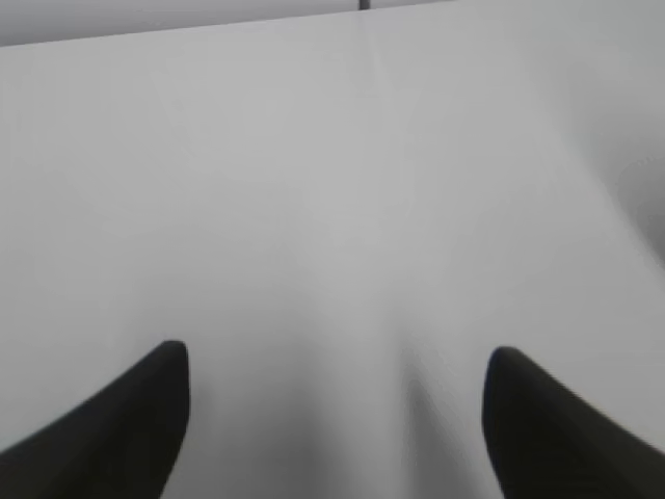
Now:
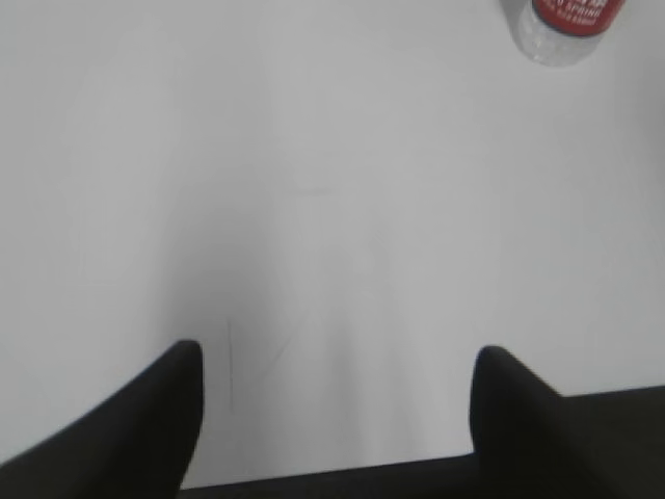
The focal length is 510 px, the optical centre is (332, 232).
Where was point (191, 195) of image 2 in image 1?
out of view
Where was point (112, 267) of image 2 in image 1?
out of view
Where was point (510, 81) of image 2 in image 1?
out of view
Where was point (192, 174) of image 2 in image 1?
out of view
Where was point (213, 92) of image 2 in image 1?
out of view
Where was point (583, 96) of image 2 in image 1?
out of view
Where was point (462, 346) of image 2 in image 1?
out of view
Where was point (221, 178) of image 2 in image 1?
out of view
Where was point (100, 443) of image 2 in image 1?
on the gripper
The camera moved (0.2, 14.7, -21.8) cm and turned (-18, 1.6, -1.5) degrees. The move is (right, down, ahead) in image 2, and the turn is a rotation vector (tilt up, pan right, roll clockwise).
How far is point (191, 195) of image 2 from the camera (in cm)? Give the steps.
Match in image 1: out of view, so can't triangulate
Depth ≈ 35.3 cm
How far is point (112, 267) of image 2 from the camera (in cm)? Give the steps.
Match in image 1: out of view, so can't triangulate
Depth ≈ 33.4 cm
